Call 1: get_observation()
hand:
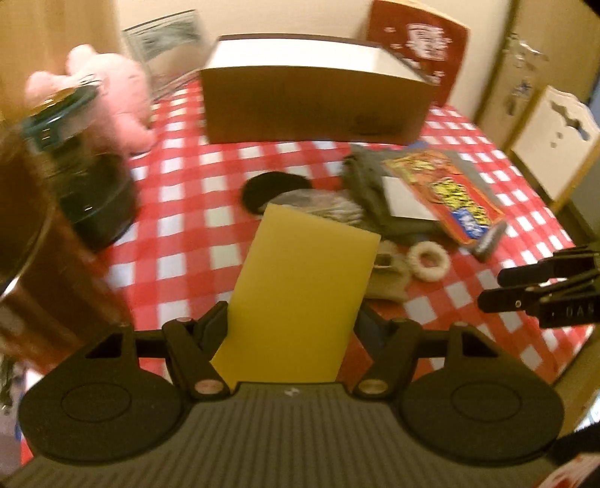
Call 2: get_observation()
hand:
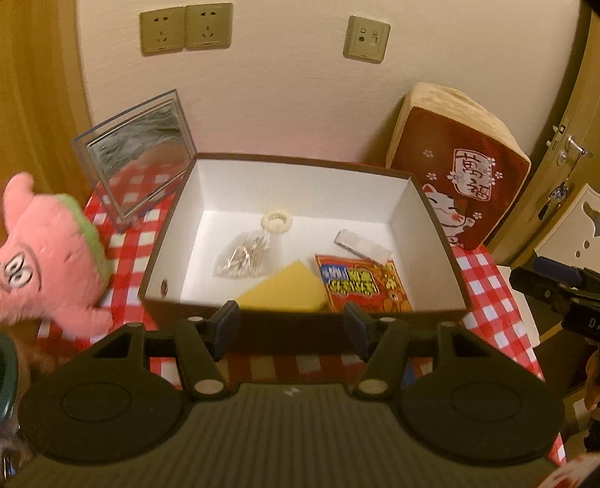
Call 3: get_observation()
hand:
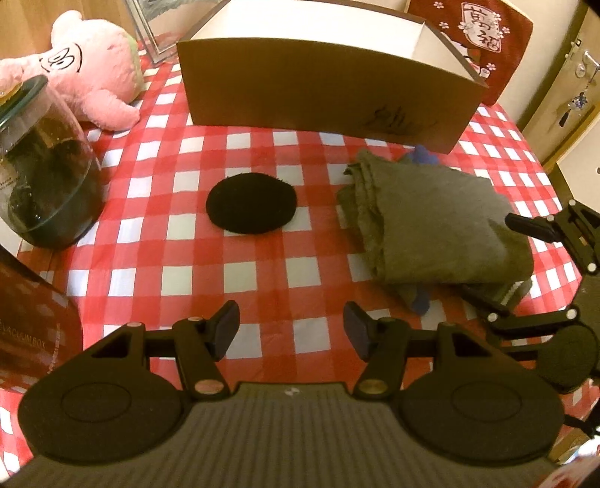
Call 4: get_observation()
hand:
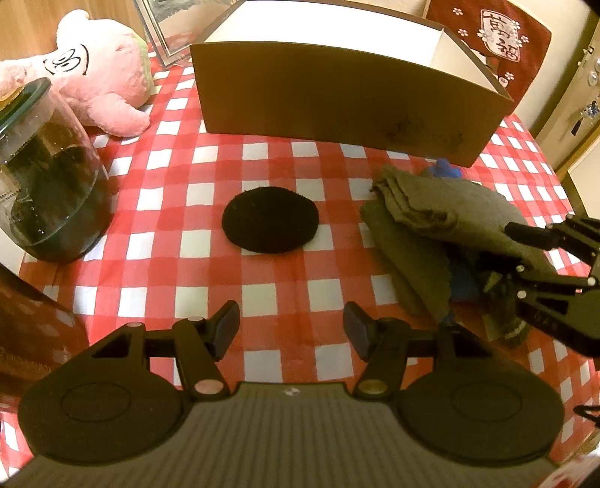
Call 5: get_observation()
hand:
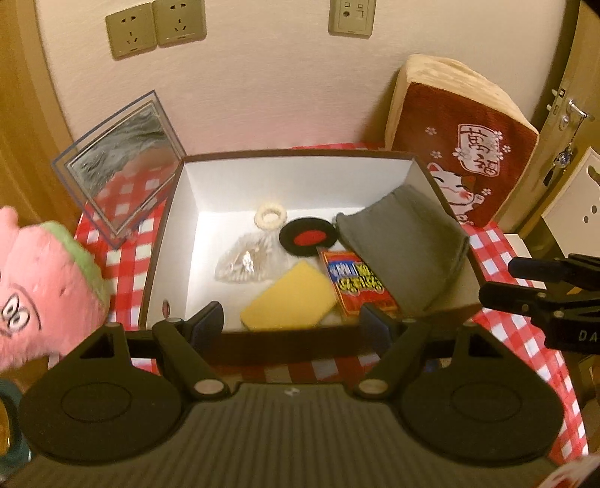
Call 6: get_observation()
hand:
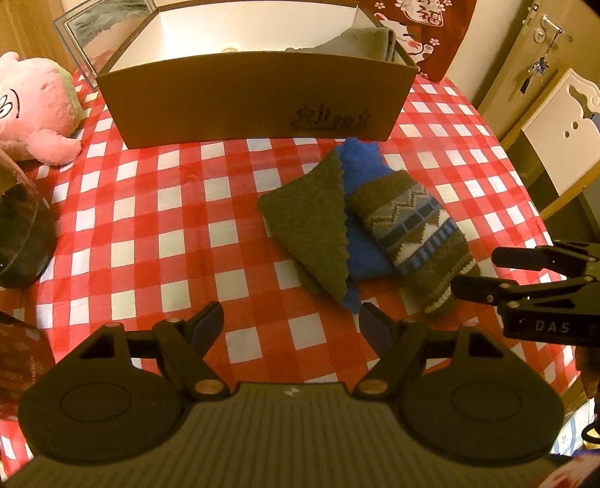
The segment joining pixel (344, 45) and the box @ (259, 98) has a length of 0.218 metres.
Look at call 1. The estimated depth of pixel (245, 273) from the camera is 0.149 metres.
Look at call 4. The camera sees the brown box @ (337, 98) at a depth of 0.251 metres.
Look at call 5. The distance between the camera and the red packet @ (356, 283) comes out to 0.341 metres.
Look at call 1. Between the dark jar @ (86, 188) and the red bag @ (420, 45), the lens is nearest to the dark jar.
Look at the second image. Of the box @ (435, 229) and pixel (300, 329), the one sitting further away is the box @ (435, 229).
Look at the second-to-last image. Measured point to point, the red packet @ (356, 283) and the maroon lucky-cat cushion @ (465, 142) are 0.266 metres apart.
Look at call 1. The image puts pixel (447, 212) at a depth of 0.267 metres.
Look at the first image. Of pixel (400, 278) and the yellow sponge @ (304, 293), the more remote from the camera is pixel (400, 278).
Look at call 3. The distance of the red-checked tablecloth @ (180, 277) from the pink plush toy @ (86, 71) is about 0.275 metres.
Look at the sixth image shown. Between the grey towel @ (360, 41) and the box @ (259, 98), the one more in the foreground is the box.
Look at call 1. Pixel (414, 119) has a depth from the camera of 0.378 metres.
